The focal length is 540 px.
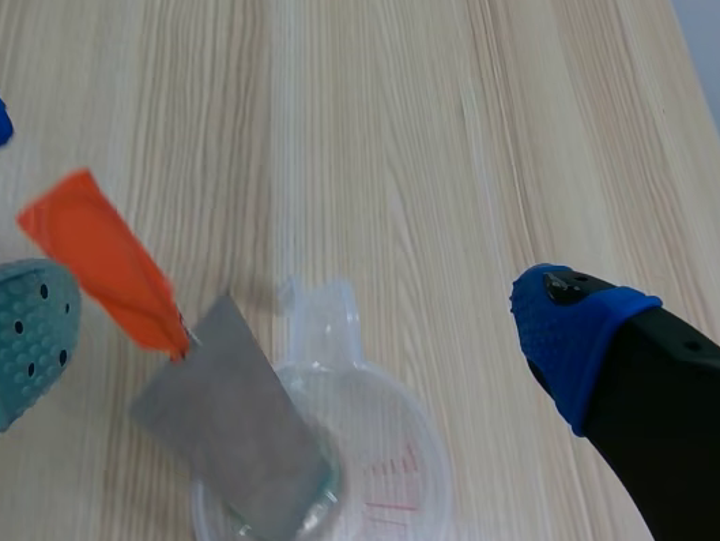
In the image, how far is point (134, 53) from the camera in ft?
1.06

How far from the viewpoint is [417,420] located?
8.09 inches

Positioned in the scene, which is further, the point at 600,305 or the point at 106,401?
the point at 106,401

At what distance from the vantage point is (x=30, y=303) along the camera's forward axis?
0.289 ft

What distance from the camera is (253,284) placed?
292 mm

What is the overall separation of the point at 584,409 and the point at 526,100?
363mm

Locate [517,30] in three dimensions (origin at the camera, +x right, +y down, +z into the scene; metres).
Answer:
(0.129, -0.196, 0.437)

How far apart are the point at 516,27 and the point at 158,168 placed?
31.3 cm

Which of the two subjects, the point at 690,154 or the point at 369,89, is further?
the point at 690,154

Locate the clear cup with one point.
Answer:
(414, 492)

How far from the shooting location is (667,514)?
0.255 ft

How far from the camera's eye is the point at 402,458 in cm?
22.3

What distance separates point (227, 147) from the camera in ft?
1.04

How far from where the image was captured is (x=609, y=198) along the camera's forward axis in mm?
399

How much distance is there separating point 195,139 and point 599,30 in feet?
1.22

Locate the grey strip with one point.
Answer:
[232,425]

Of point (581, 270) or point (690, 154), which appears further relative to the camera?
point (690, 154)

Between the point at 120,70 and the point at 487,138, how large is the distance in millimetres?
247

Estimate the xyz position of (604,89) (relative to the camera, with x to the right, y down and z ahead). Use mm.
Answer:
(203, -151, 444)
